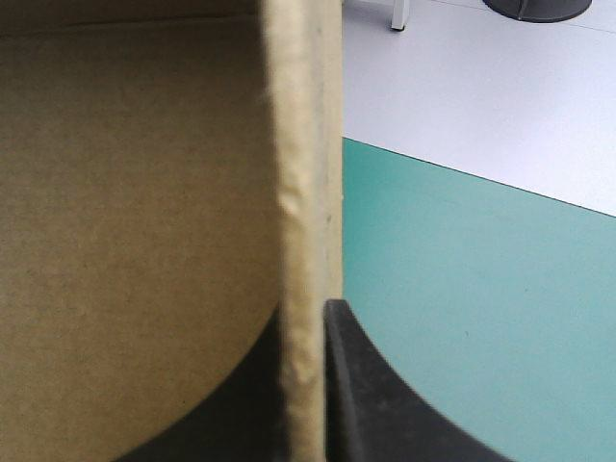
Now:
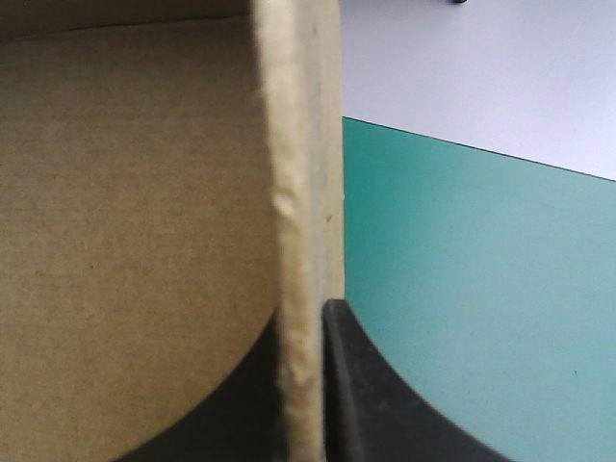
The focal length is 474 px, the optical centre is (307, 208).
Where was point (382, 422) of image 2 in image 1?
on the gripper
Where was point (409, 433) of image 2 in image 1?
on the gripper
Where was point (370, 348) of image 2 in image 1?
on the gripper
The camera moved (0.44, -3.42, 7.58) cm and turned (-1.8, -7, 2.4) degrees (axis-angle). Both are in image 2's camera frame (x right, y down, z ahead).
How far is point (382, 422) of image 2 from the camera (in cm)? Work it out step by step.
Match in image 1: it moves with the camera, so can't triangulate
Estimated depth ~ 6.9 cm
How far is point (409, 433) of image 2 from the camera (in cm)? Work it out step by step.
Match in image 1: it moves with the camera, so can't triangulate
Estimated depth ~ 6.6 cm
